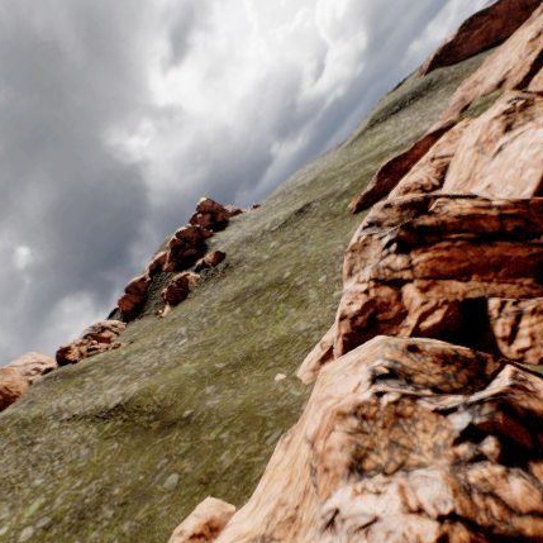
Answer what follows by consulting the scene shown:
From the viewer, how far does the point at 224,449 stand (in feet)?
83.1

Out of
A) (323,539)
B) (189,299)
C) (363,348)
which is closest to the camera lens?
(323,539)

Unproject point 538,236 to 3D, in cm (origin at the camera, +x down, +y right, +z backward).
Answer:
(-190, 1559, -2434)

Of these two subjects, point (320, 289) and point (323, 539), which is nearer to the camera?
point (323, 539)

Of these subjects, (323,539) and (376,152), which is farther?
(376,152)

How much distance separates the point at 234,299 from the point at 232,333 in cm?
920

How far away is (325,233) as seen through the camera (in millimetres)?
53413

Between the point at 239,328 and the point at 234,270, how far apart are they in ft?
64.3

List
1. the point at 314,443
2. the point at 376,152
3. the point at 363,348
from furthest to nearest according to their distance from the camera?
the point at 376,152 → the point at 363,348 → the point at 314,443

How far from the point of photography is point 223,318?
48291mm

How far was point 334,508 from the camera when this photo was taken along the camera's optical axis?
11897 mm

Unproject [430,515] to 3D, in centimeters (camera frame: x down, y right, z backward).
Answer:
(644, 420, -996)

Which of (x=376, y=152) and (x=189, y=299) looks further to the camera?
(x=376, y=152)

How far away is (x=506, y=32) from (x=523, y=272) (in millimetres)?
76705

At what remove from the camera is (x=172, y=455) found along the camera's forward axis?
27810mm

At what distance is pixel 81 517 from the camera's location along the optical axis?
26895mm

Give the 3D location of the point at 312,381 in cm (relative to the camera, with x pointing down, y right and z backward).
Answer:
(769, 280, -2721)

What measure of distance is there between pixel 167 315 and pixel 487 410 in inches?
2168

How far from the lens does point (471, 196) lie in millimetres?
28611

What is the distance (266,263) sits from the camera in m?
56.0

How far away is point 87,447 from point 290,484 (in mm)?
26497

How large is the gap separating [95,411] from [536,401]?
127 feet

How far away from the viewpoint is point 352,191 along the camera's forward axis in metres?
60.3
